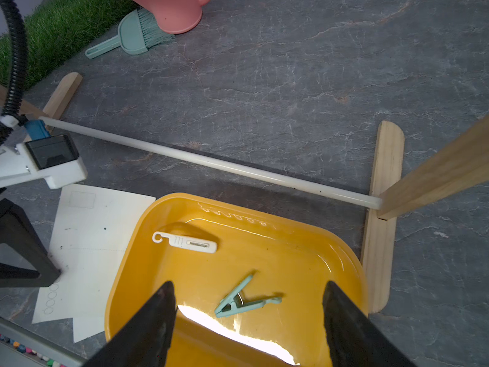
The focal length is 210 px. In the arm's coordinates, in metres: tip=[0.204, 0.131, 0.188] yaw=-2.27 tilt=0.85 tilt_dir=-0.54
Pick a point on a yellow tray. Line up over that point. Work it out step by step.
Yellow tray: at (295, 255)
Spot straight below the gripper: (272, 276)
Error right in the picture ~ 0.030 m
Error up in the picture ~ 0.022 m
Picture right, in the arm's axes = (cos(yaw), sin(yaw)) = (cos(-2.27), sin(-2.27)) = (-0.644, -0.765)
Picture up, in the arm's axes = (-sin(yaw), cos(yaw)) = (0.765, -0.644)
Move = error right * picture right + error up * picture up = 0.030 * (-0.644, -0.765) + 0.022 * (0.765, -0.644) = (-0.002, -0.037) m
New position = tip + move = (0.204, 0.131) + (-0.002, -0.037) = (0.202, 0.094) m
Length of the move = sqrt((-0.002)**2 + (-0.037)**2) = 0.037 m
Lined up already (within 0.02 m)? 0.037 >= 0.02, so no
